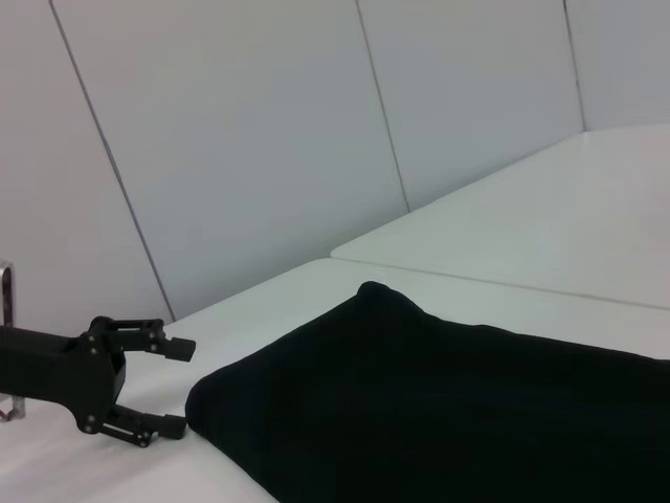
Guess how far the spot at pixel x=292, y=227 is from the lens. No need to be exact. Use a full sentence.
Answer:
The camera is separated from the spot at pixel x=292, y=227 by 89 cm.
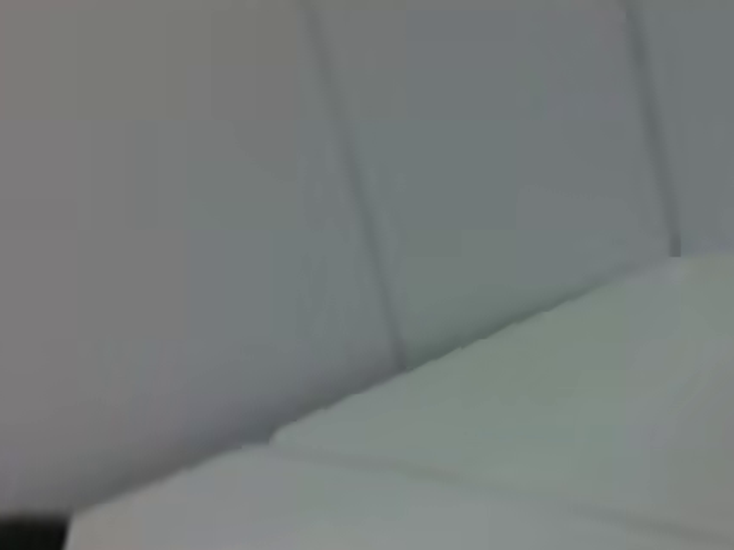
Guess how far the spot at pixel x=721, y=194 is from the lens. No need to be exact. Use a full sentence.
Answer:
The camera is separated from the spot at pixel x=721, y=194 by 109 cm.
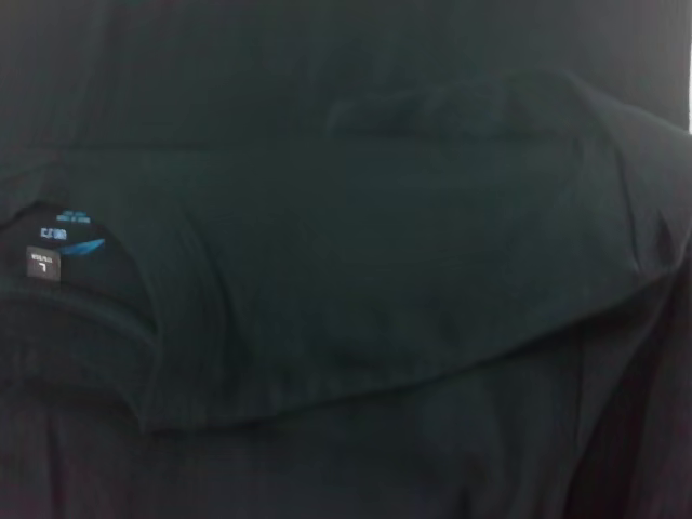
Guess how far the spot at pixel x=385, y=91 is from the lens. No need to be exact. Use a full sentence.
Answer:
The camera is separated from the spot at pixel x=385, y=91 by 28 cm.
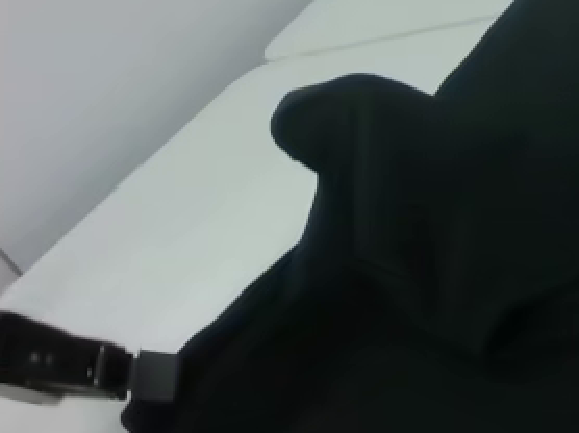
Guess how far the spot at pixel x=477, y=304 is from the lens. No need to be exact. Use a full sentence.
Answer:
The camera is separated from the spot at pixel x=477, y=304 by 41 cm.
